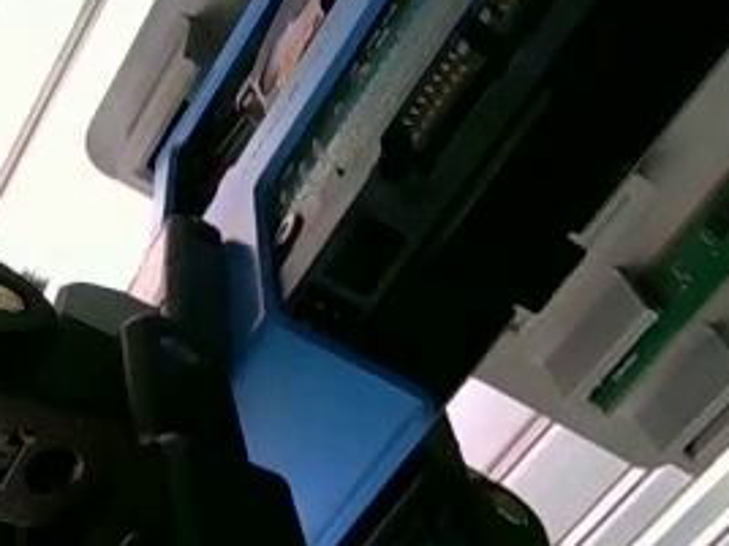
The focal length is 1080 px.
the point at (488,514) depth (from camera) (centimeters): 12.3
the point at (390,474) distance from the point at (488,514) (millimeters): 15
